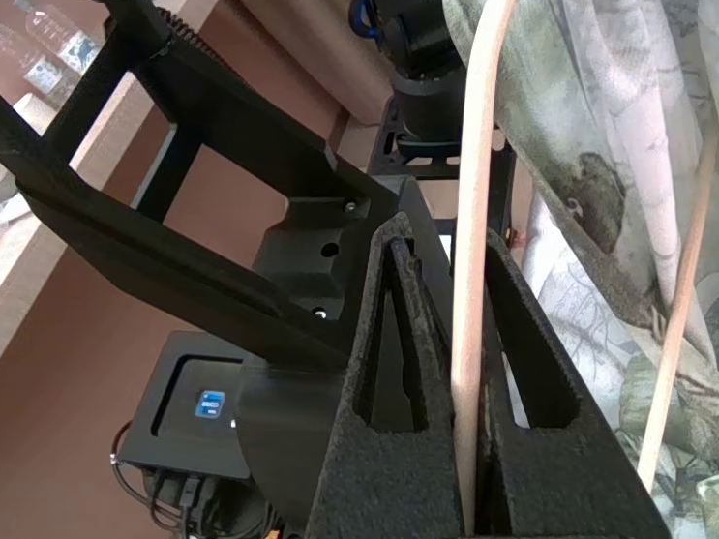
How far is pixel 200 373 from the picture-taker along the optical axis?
553 mm

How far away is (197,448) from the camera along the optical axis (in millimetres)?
506

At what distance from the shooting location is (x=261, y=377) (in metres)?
0.298

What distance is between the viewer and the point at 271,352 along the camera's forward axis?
28.8 cm

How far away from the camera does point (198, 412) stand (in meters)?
0.528

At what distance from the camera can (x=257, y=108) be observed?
26.4cm

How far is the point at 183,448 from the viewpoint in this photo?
1.680 feet

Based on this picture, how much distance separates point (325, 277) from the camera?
286mm

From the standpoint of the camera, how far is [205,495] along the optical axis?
0.499 m
